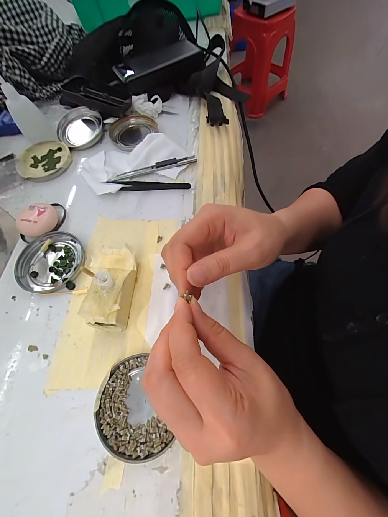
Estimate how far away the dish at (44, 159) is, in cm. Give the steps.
Opposite edges: (17, 160), (72, 160)
Physical size parallel to the image plane ≈ 8.6 cm
Size in the image = 72 - 17 = 55 px
Focal length ≈ 220 px
Distance = focal length × physical size / size in the image = 220 × 8.6 / 55 = 34.4 cm
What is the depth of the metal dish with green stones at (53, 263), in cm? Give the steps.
Opposite edges: (15, 263), (84, 262)
Physical size parallel to the image plane ≈ 8.4 cm
Size in the image = √((84 - 15)² + (263 - 262)²) = 69 px
Distance = focal length × physical size / size in the image = 220 × 8.4 / 69 = 26.8 cm
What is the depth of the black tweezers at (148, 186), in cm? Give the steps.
Opposite edges: (107, 183), (189, 183)
Physical size parallel to the image plane ≈ 11.6 cm
Size in the image = 189 - 107 = 82 px
Distance = focal length × physical size / size in the image = 220 × 11.6 / 82 = 31.1 cm
